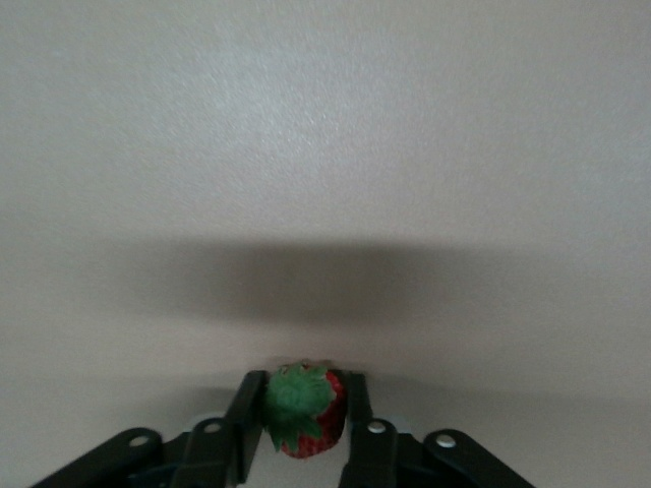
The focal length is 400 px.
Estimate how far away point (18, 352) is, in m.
0.147
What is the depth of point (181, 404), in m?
0.152
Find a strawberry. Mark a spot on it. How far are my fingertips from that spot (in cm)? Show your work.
Where the fingertips would meet: pixel (303, 397), depth ~ 16.4 cm
Strawberry: pixel (302, 422), depth ~ 13.4 cm
Ahead = object depth - fingertip depth = 13.4 - 16.4 = -3.0 cm
Right of the fingertips ~ 0.1 cm
Down from the fingertips ~ -0.3 cm
Total distance = sqrt(ahead**2 + right**2 + down**2) = sqrt((-3.0)**2 + 0.1**2 + (-0.3)**2) = 3.0 cm
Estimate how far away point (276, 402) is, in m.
0.137
